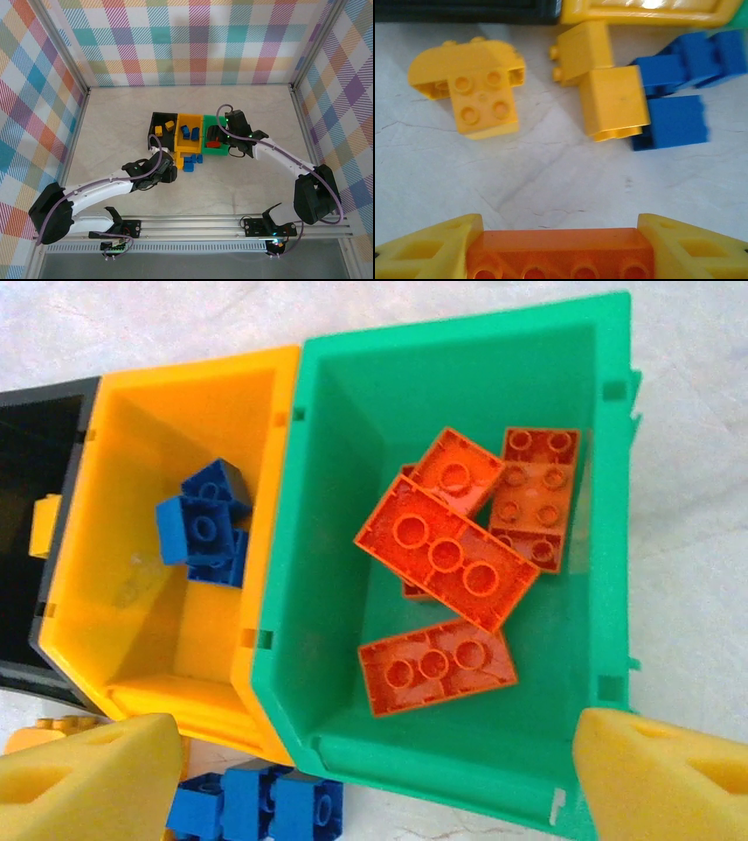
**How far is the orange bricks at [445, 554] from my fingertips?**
9.3 cm.

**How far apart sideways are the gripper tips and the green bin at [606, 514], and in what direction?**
Roughly 6.8 cm to the right for the green bin at [606, 514].

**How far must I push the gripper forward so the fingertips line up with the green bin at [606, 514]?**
The green bin at [606, 514] is 5.8 cm ahead.

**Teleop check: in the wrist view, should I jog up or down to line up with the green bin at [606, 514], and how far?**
2.6 cm up relative to the gripper axis.

